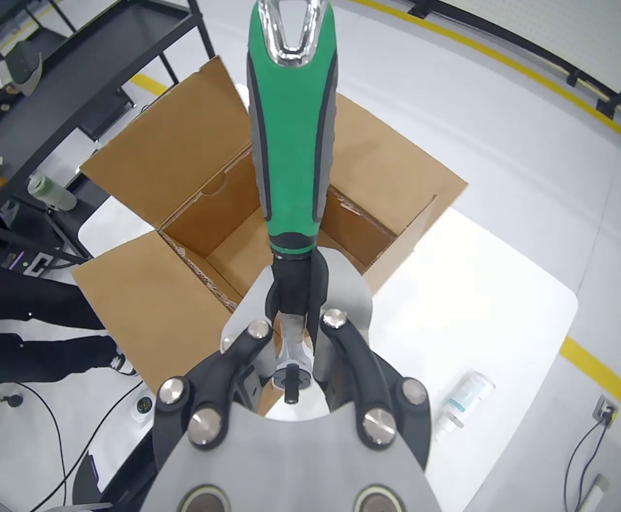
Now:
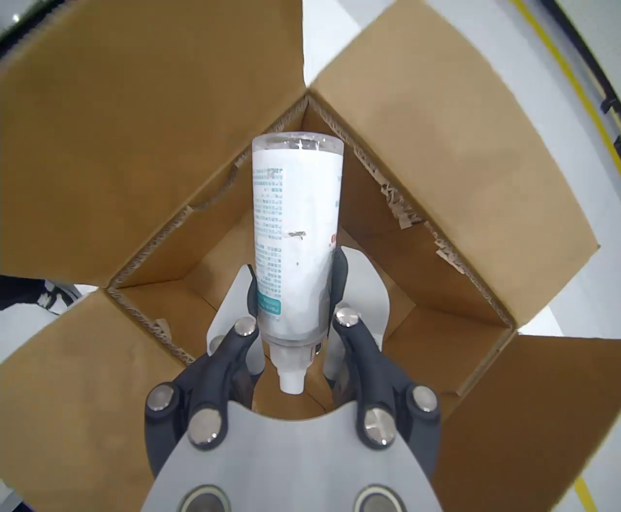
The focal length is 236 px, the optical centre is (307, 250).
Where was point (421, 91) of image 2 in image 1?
hidden
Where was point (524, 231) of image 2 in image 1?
[390, 178]
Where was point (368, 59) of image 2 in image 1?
hidden
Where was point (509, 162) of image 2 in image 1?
[364, 144]
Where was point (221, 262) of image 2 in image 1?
[226, 268]
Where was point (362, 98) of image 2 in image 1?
hidden
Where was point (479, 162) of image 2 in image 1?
[345, 150]
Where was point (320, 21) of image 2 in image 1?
hidden
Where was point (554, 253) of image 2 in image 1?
[419, 184]
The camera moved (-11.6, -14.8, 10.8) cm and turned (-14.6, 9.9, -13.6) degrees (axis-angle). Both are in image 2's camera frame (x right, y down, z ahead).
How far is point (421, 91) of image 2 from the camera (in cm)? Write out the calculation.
Same point in image 1: hidden, so can't triangulate
Estimated depth ≈ 20.0 cm
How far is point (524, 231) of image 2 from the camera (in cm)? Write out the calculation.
Same point in image 1: (390, 178)
Lens distortion: too large to triangulate
Estimated depth ≈ 22.1 cm
